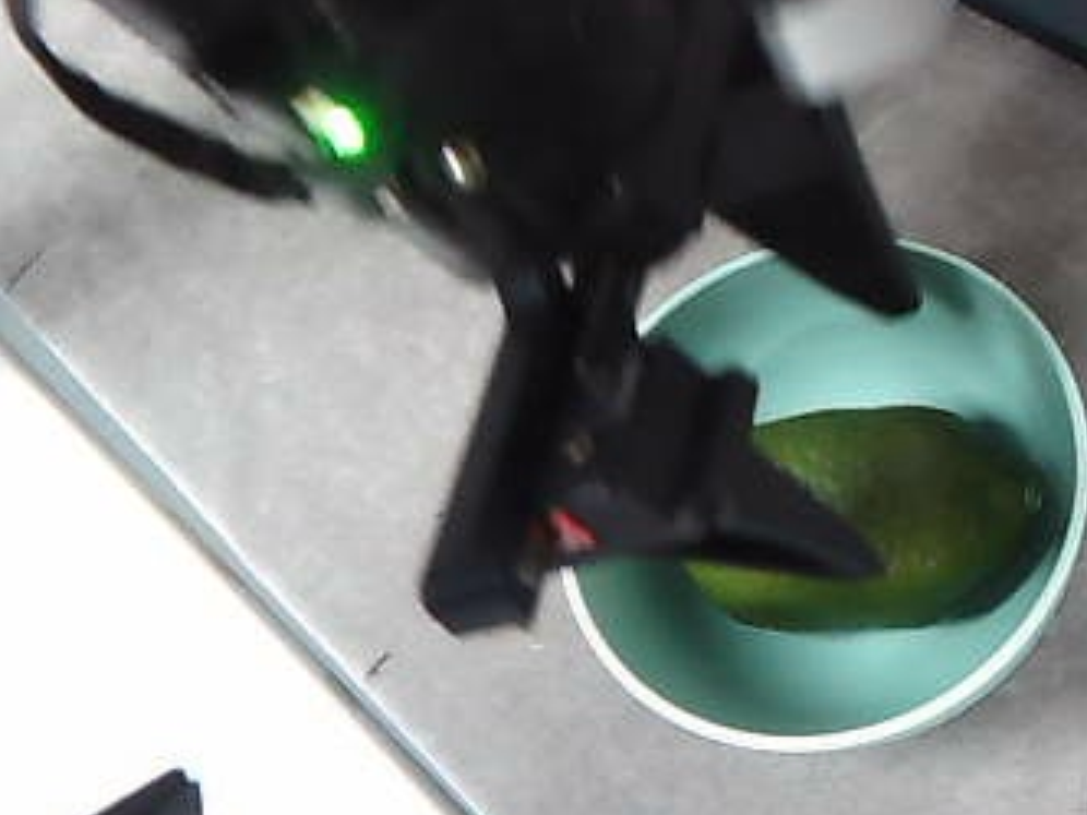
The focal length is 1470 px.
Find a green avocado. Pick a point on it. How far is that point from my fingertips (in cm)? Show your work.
Where the fingertips would meet: pixel (660, 811), depth ≈ 12.3 cm
Green avocado: pixel (931, 486), depth ≈ 32.3 cm
Forward = object depth - fingertip depth = 32.3 - 12.3 = 20.0 cm
Right of the fingertips ≈ 6.1 cm
Down from the fingertips ≈ -2.3 cm
Total distance = √(forward² + right² + down²) = √(20.0² + 6.1² + (-2.3)²) = 21.0 cm
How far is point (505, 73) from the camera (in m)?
0.202
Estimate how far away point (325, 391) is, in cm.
45.3
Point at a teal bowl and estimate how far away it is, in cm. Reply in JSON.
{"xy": [974, 355], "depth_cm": 34.3}
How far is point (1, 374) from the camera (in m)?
0.504
